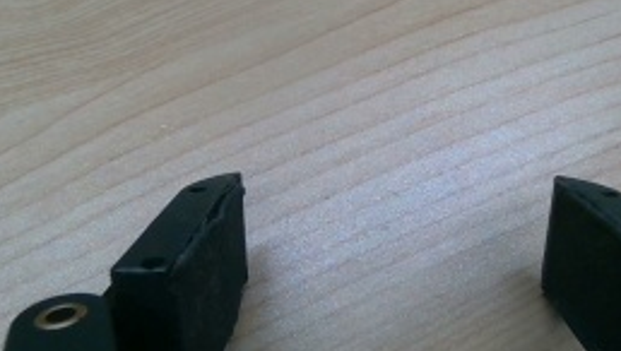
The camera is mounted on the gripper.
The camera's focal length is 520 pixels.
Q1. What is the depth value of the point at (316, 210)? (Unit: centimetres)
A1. 11.5

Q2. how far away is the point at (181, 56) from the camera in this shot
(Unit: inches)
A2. 5.5

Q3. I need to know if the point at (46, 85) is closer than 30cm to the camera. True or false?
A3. True.

